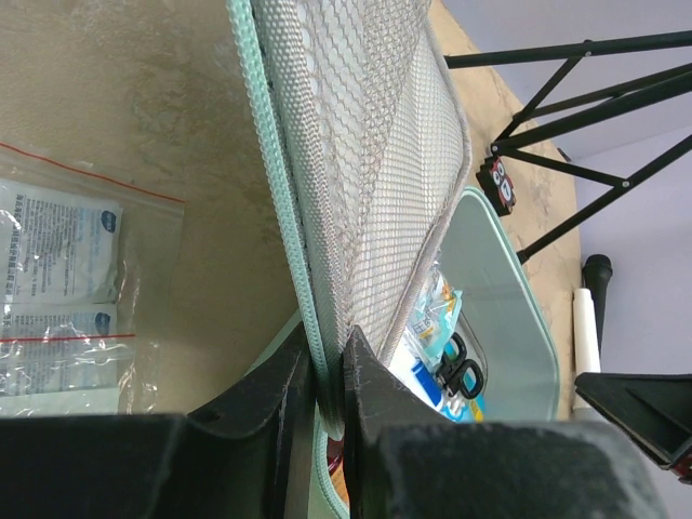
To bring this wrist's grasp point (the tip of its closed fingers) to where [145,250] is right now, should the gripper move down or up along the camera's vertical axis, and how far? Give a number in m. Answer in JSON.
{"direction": "up", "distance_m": 0.031}

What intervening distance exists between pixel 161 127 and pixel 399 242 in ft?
0.49

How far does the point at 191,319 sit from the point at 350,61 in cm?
15.6

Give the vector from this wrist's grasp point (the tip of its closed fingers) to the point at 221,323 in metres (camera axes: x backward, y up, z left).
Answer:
(-0.091, -0.010, 0.067)

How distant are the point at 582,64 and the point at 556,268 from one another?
1.052 ft

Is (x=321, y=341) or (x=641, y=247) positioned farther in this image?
(x=641, y=247)

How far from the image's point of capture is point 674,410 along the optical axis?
0.984 ft

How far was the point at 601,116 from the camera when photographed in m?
0.46

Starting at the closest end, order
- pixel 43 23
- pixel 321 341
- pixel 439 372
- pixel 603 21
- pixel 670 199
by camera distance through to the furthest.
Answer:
1. pixel 321 341
2. pixel 43 23
3. pixel 439 372
4. pixel 603 21
5. pixel 670 199

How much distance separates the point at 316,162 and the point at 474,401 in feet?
1.12

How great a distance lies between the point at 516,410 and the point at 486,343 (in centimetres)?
6.7

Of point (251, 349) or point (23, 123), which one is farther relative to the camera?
point (251, 349)

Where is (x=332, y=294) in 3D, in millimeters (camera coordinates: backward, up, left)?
(-115, -9, 6)

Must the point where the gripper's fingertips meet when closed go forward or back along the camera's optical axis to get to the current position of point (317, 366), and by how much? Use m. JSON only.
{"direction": "back", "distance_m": 0.029}

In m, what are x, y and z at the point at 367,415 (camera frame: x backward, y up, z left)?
(-0.072, -0.026, -0.002)

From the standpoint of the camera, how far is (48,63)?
0.20 m

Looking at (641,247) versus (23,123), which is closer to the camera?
(23,123)

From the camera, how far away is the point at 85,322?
0.602 feet

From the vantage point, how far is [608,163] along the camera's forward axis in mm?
845

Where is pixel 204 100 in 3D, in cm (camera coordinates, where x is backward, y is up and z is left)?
(-25.6, 9.9, 9.0)

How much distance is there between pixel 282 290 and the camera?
10.87 inches

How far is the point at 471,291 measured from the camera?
1.223 ft

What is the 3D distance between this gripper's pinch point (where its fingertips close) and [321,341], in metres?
0.03

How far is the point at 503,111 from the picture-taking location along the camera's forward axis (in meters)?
0.62

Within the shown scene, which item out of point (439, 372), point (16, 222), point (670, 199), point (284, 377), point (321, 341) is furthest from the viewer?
point (670, 199)

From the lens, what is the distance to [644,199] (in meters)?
0.78

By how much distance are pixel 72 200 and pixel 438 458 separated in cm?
21.2
